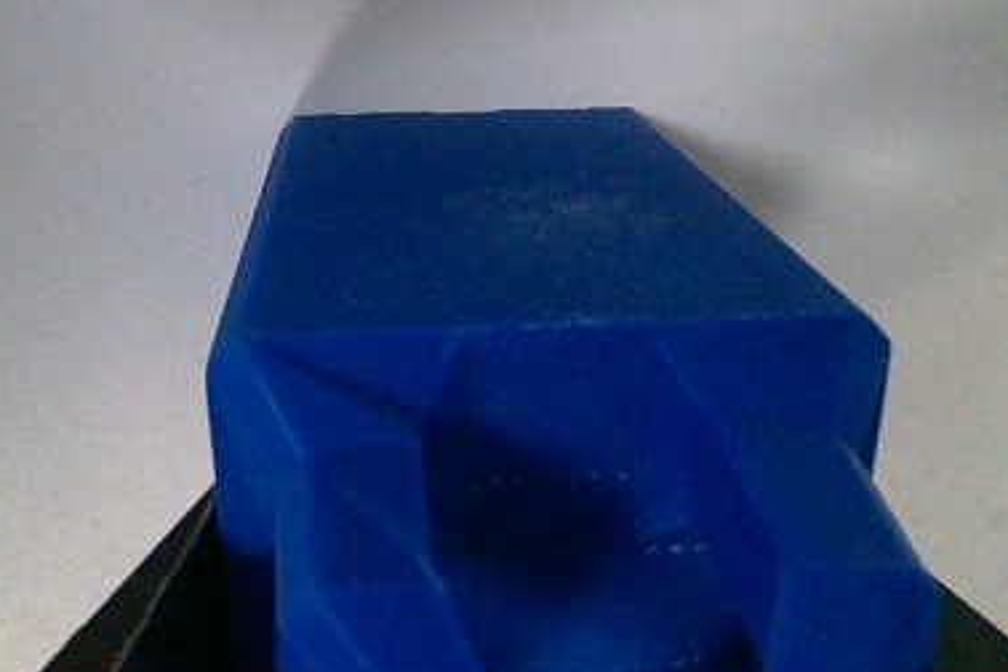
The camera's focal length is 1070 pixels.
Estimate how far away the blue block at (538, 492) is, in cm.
7.2
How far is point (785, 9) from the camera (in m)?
0.13
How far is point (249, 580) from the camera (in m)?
0.08
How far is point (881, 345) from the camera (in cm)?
7.3
